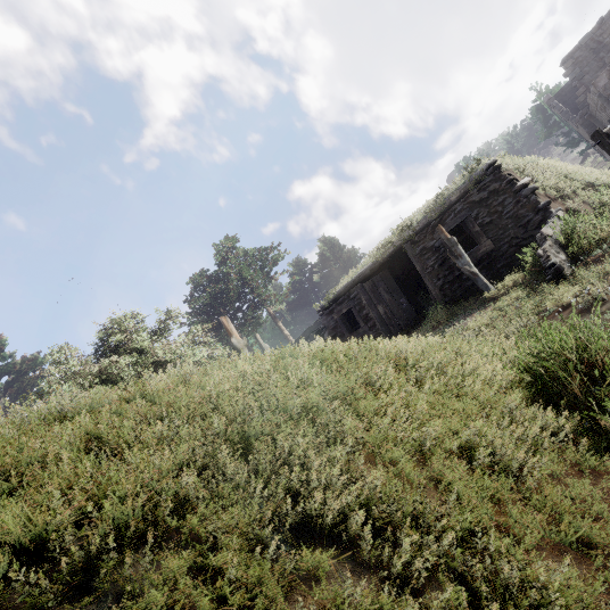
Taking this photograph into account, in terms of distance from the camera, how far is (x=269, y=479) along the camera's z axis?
2.04 metres

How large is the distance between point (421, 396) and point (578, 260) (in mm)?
6067

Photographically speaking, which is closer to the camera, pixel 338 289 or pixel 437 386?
pixel 437 386

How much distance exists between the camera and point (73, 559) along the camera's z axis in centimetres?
160

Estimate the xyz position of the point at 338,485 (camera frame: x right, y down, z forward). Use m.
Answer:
(0.19, 0.99, 1.99)

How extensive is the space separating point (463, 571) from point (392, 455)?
696mm

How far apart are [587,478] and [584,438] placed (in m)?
0.31

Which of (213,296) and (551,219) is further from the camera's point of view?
(213,296)

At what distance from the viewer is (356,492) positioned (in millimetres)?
1913

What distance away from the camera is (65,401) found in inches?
110

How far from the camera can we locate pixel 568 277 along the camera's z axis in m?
6.32

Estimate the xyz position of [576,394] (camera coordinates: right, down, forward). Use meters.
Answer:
(2.27, 0.75, 2.93)

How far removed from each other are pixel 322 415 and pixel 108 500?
1.29m

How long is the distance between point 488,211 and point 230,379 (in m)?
9.35

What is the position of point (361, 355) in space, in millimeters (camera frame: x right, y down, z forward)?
(547, 488, 3462)

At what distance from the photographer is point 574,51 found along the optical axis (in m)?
24.7

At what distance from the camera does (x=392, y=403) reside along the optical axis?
8.96 ft

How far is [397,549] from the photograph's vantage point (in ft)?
5.80

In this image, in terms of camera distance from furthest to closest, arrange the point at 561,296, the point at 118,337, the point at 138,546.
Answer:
1. the point at 118,337
2. the point at 561,296
3. the point at 138,546

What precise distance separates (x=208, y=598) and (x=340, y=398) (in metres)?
1.41

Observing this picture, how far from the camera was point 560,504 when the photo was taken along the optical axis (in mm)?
1977

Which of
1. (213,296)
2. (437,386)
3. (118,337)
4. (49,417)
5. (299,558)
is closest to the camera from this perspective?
(299,558)

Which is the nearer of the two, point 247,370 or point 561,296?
point 247,370
